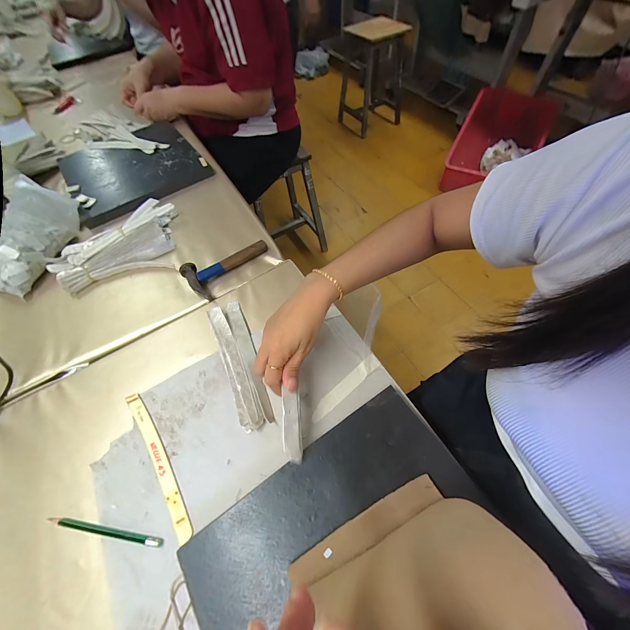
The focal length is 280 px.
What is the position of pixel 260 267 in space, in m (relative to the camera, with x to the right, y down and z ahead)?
(-0.101, -0.088, 0.519)

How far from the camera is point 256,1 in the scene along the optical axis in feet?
2.159

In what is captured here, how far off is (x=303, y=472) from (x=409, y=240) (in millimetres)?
310

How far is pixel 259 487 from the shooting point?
32.5 centimetres

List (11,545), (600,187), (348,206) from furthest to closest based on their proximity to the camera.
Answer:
(348,206)
(11,545)
(600,187)

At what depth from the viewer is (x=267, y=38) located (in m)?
0.774

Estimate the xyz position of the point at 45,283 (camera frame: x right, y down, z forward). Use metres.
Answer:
(-0.505, -0.058, 0.524)

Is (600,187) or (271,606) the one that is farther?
(271,606)

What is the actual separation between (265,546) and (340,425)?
0.484 feet

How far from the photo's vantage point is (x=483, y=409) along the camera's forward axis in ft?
1.221

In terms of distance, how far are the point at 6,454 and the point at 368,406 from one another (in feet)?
1.626

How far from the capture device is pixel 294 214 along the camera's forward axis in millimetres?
1568

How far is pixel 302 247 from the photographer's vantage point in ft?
4.828

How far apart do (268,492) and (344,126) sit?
2.355 metres

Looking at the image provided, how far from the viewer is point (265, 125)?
87.3cm

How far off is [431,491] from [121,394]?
0.430 m

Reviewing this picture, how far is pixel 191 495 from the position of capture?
34.4 cm

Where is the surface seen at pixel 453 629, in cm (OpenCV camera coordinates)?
(8.4, 19.2, 17.2)

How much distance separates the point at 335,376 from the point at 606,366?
0.288 metres

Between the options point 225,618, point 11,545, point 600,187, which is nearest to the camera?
point 600,187

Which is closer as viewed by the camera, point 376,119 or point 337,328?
point 337,328

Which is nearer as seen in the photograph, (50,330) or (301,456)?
(301,456)

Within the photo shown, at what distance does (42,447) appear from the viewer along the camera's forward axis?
0.385 meters
